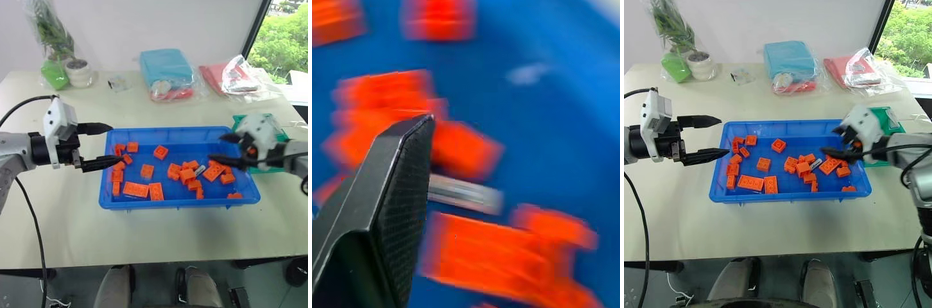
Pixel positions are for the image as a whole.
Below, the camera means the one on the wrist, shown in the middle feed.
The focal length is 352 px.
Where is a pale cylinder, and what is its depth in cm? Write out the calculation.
Pixel: (464, 194)
Opposite edges: (462, 207), (468, 182)
Span in pixels = √((468 − 462)² + (207 − 182)²) = 26 px
Physical span ≈ 1.2 cm
Depth = focal length × physical span ÷ span in pixels = 352 × 1.2 ÷ 26 = 16.2 cm
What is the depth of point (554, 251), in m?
0.146
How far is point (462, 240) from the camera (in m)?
0.143
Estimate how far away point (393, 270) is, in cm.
6.5
